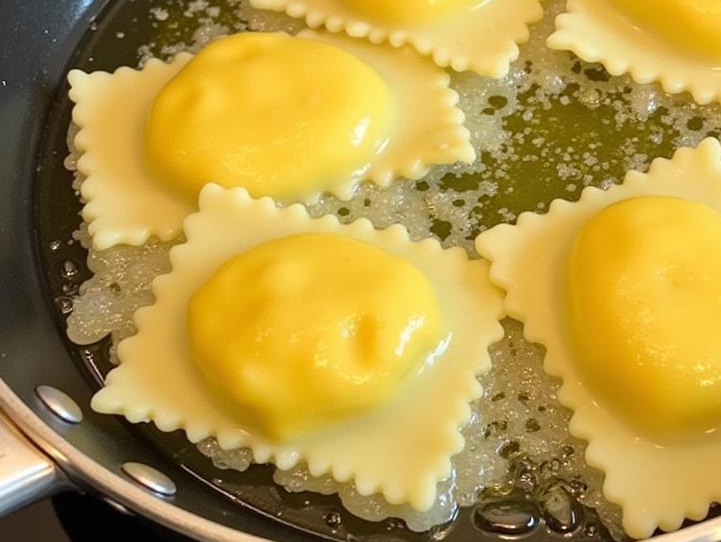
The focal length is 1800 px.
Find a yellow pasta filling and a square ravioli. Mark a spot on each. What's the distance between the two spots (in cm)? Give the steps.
Yellow pasta filling: at (313, 330), depth ≈ 37.8 cm
Square ravioli: at (314, 344), depth ≈ 37.6 cm
Offset in the image plane ≈ 0.3 cm
Depth offset = 37.8 − 37.6 = 0.2 cm
Total distance = √(offset in the image plane² + depth offset²) = √(0.3² + 0.2²) = 0.4 cm
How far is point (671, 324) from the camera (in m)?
0.378
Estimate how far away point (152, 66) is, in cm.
44.8
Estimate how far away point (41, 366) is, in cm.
39.6
